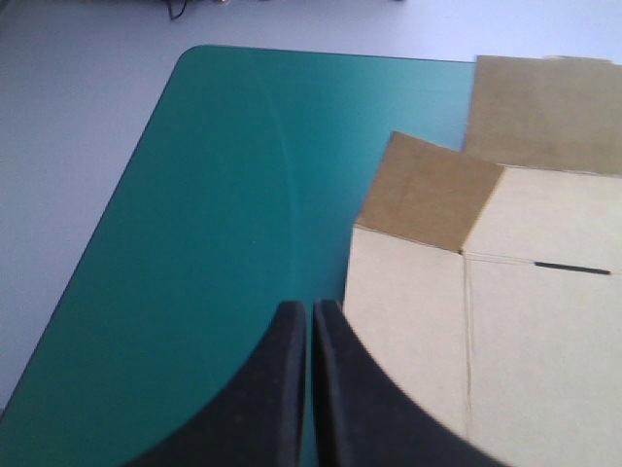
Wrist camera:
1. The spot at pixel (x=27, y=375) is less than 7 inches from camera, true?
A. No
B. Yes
A
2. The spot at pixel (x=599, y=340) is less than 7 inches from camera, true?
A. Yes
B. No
B
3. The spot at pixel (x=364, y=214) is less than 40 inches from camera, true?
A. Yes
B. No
A
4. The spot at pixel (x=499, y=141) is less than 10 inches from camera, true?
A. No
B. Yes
A
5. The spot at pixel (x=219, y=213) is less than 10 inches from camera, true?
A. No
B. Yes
A
